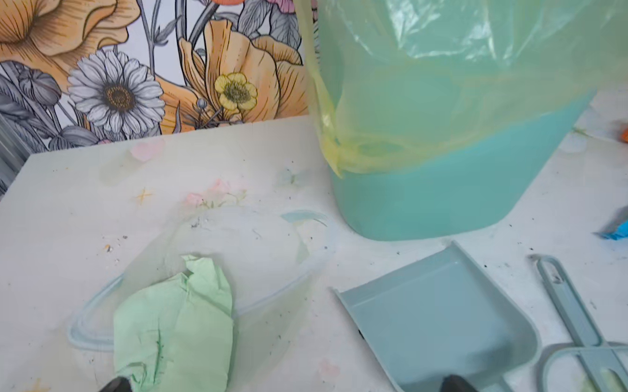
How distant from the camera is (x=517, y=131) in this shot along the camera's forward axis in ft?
0.775

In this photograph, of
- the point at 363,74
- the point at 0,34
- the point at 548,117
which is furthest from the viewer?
the point at 0,34

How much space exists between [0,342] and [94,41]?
1.118 feet

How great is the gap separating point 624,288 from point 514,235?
0.088m

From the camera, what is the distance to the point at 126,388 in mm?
86

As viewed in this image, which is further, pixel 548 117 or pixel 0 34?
pixel 0 34

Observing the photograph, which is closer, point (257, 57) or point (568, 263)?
point (568, 263)

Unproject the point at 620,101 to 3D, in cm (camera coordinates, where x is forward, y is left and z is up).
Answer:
(47.8, -41.5, 11.8)

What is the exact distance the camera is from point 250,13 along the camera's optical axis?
40.8 centimetres

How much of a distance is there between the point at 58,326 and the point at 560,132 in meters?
0.460

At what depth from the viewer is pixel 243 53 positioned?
1.435 ft

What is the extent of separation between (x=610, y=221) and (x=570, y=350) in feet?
0.510

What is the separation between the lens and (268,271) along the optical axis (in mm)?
316

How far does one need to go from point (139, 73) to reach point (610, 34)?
1.551 feet

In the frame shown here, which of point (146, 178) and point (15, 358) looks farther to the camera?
point (146, 178)

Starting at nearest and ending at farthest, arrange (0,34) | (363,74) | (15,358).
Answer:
1. (363,74)
2. (15,358)
3. (0,34)

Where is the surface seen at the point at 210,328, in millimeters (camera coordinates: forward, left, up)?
(263, 91, -109)

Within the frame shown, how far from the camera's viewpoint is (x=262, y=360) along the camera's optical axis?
259 mm

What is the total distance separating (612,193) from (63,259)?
1.983ft

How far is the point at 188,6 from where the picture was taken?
0.391m

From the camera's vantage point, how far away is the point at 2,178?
17.76 inches

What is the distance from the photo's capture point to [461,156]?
0.245 m

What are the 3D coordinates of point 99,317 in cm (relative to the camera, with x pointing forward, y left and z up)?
(28.6, 20.9, -11.0)
